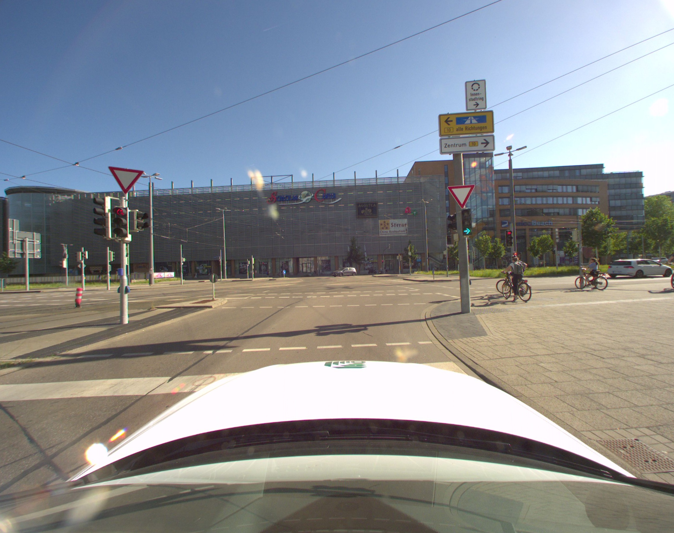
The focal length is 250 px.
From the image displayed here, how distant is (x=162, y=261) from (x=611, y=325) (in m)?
79.8

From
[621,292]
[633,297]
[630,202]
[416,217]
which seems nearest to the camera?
[633,297]

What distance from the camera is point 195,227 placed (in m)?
64.6

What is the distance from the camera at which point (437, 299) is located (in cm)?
1142

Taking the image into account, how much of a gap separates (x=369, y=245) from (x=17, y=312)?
56341mm

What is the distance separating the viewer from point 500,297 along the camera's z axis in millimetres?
10927

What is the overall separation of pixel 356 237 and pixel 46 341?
58.8 metres

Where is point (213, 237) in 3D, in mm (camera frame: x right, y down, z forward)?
(-32927, -6900, 64493)

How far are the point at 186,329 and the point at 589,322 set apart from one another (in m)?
9.59

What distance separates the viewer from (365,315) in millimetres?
7940

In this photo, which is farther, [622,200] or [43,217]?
[622,200]

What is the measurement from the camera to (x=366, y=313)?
8168mm

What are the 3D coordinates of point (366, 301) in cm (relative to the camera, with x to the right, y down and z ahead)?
(108, 156, 1097)

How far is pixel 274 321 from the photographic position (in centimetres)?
714

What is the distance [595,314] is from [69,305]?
1993cm

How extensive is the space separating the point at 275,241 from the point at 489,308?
2370 inches

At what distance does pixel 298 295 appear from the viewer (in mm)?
13645

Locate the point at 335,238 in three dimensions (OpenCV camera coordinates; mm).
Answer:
(-1677, -6615, 62813)

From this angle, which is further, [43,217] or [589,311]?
[43,217]

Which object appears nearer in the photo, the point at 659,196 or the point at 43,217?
the point at 43,217

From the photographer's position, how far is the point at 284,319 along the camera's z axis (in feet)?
24.5

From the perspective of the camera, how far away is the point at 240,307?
32.0 feet

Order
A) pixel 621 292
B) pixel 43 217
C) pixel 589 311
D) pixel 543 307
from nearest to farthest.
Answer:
1. pixel 589 311
2. pixel 543 307
3. pixel 621 292
4. pixel 43 217
